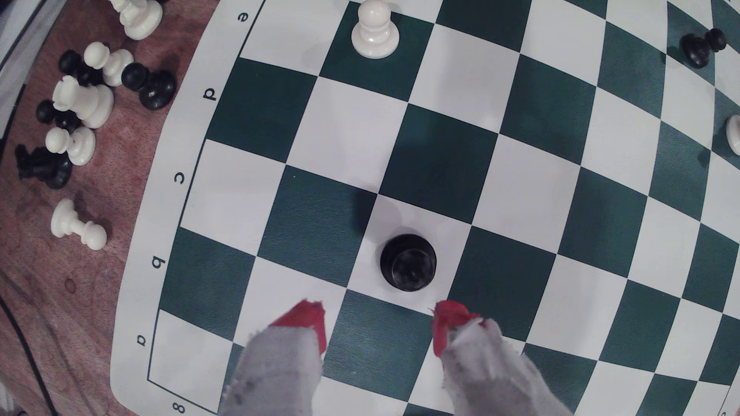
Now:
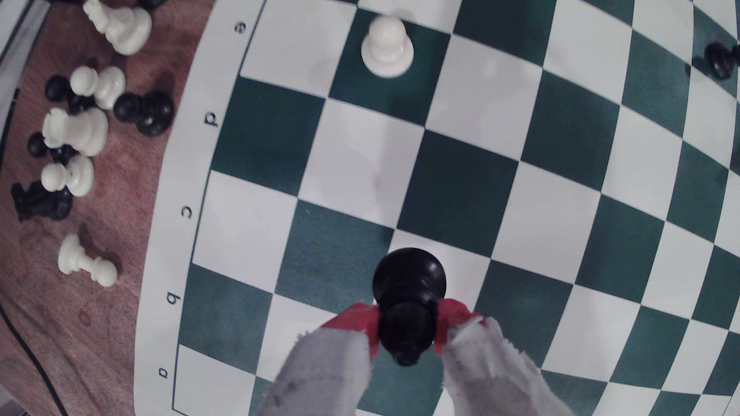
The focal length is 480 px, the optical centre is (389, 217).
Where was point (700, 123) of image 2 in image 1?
[678, 106]
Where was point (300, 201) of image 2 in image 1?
[287, 167]
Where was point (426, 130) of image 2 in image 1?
[409, 104]
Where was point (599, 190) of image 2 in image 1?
[579, 163]
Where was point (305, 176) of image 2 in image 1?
[293, 145]
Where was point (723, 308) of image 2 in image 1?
[715, 289]
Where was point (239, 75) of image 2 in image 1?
[239, 57]
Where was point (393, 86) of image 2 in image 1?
[380, 67]
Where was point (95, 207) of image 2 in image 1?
[92, 175]
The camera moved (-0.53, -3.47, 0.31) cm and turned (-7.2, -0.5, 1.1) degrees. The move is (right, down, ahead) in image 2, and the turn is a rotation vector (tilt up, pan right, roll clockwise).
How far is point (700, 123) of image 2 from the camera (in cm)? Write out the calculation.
In image 1: (678, 106)
Lens distortion: too large to triangulate
Estimated depth ≈ 16.8 cm
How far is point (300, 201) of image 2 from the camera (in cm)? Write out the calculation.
In image 1: (287, 167)
Lens distortion: small
Without the rotation = (287, 167) rotated by (7.2, 0.5, -1.1) degrees = (288, 107)
Shift in y = 107 - 201 = -94 px
Pixels from centre = 107 - 217 = -110 px
Depth = (focal length × move down - pixels from centre × move ahead) / shift = (480 × (-3.47) - (-110) × 0.31) / (-94) = (-1665.6 - (-34.1)) / (-94) = -1631.5 / (-94) = 17.4 cm
